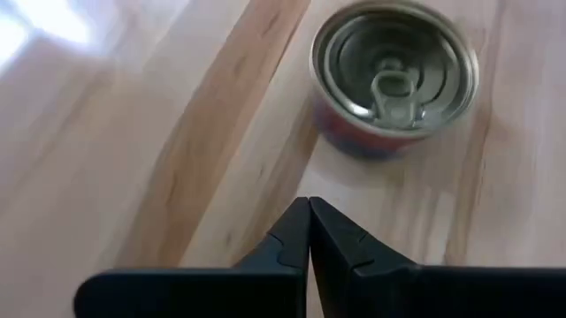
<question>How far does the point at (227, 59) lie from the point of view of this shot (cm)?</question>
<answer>19.9 cm</answer>
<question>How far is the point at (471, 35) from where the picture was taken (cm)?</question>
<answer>20.8 cm</answer>
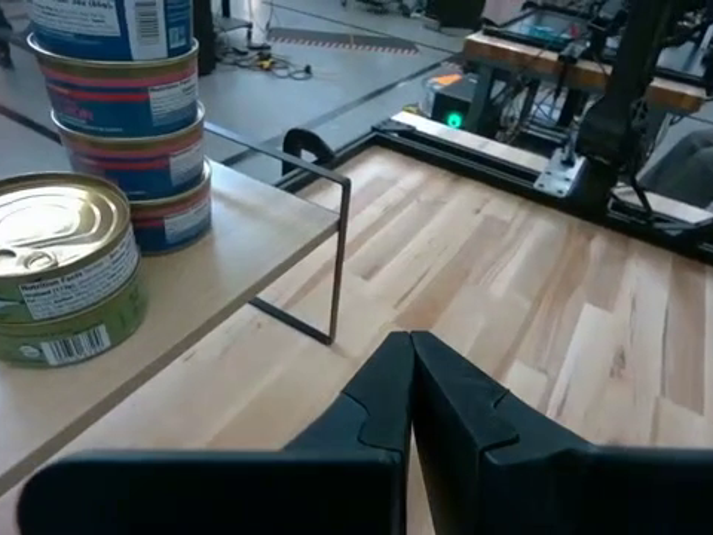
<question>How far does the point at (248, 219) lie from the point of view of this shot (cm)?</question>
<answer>36.4 cm</answer>
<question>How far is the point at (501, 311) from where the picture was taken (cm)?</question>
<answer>53.4 cm</answer>
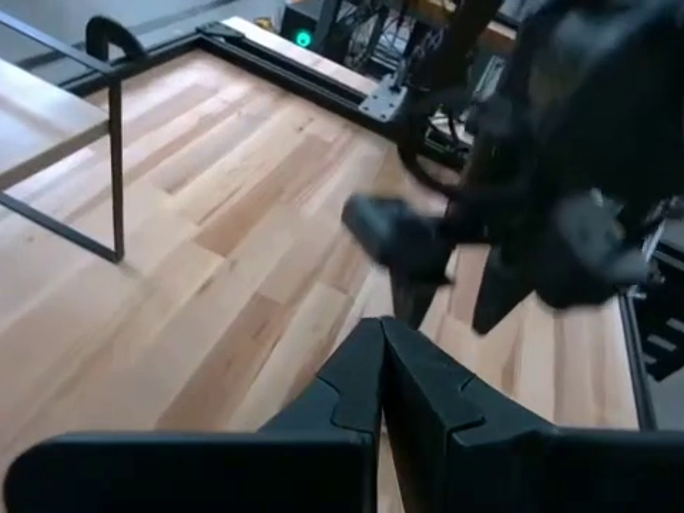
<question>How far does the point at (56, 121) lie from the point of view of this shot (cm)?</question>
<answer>29.1 cm</answer>
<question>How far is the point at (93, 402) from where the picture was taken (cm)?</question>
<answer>32.0 cm</answer>
